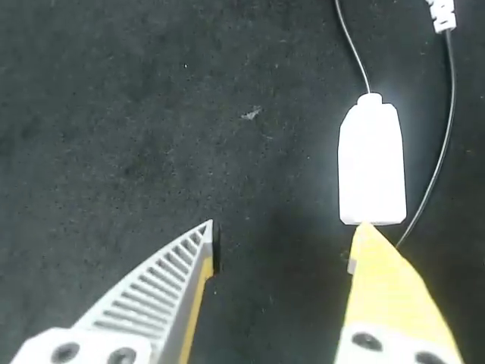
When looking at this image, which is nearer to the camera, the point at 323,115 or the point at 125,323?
the point at 125,323

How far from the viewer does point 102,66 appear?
0.567ft

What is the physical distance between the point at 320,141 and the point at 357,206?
0.136 feet

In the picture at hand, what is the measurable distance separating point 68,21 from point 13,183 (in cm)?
8.6

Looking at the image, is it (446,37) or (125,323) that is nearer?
(125,323)

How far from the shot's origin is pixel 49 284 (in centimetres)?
16.3

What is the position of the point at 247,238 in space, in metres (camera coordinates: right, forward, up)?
(0.006, 0.160, -0.028)

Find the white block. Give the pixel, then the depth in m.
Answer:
(370, 162), 0.134 m

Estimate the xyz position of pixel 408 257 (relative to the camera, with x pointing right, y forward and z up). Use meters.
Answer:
(0.078, 0.155, -0.035)

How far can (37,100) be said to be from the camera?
0.173 metres

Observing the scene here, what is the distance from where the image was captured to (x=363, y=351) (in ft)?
0.225

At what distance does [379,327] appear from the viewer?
0.241 ft

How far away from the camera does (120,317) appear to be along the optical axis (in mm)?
84

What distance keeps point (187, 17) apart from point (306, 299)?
0.481 feet

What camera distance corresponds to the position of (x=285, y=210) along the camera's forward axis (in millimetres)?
160

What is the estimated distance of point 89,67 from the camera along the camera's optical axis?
173 millimetres

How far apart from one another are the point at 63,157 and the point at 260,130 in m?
0.097
